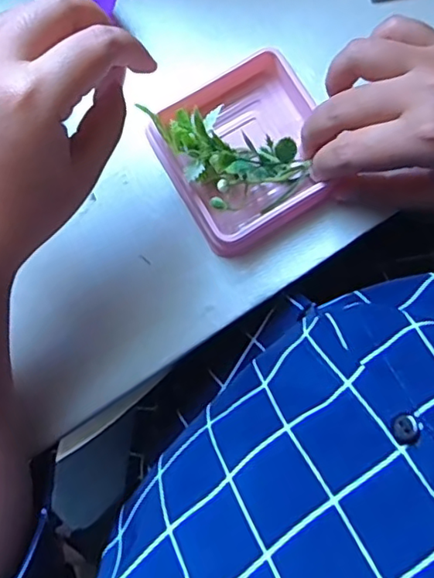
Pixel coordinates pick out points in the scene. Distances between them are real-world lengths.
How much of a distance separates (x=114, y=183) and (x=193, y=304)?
81 mm

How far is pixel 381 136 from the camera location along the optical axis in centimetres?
26.0

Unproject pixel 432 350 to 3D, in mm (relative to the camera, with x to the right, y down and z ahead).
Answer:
(88, 22, 251)

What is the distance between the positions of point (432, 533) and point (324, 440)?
1.88 inches

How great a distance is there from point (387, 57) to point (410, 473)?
17.6cm

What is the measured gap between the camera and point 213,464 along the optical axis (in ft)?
0.89

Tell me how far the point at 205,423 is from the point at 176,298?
0.07 metres

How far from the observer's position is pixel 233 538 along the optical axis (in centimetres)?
25.2

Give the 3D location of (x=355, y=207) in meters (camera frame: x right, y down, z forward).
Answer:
(0.076, -0.047, 0.316)

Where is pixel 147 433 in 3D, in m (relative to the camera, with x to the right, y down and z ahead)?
(-0.051, 0.098, 0.450)

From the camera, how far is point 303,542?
0.796 feet

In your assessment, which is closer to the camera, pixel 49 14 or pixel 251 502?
pixel 49 14

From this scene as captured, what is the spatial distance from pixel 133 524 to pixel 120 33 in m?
0.22

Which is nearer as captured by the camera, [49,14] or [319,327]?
[49,14]

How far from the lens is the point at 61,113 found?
216 millimetres

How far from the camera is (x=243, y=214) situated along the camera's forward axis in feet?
1.05

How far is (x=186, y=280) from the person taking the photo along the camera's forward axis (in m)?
0.32

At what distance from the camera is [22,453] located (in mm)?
302

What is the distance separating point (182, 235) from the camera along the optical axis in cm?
32.2

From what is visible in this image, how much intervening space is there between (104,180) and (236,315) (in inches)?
4.17
